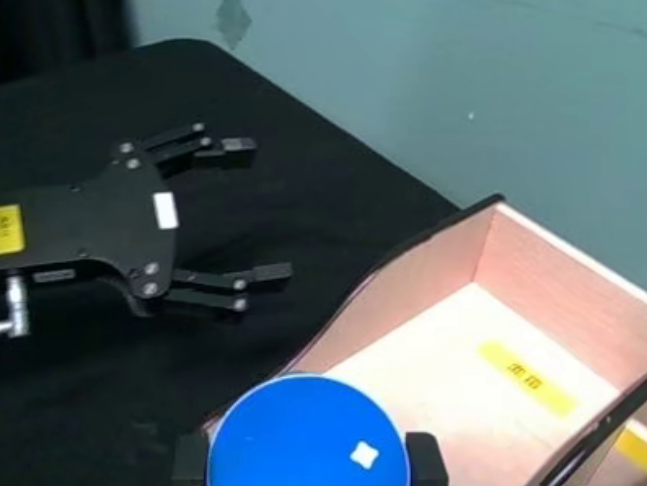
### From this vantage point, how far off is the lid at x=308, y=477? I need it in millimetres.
The camera is 147 millimetres from the lid at x=308, y=477.

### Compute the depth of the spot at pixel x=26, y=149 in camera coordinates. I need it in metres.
0.579 metres, roughly.

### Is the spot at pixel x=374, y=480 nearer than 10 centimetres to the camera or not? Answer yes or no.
No.

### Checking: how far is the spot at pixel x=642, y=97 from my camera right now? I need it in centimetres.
Maybe 40.5 centimetres.

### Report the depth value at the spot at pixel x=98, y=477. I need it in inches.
Looks like 13.5 inches.

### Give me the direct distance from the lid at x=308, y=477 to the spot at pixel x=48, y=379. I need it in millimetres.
Approximately 299 millimetres.

